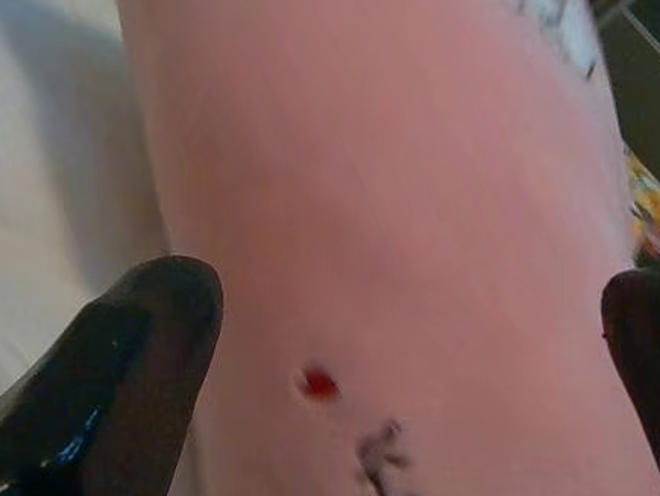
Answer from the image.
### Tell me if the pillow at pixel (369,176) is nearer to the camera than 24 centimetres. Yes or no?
yes

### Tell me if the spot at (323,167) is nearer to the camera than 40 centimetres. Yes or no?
yes

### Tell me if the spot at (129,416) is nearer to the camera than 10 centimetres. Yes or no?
yes

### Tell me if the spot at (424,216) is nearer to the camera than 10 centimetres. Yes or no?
no

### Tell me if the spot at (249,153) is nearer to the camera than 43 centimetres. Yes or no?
yes

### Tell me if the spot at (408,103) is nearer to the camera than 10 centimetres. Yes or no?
no

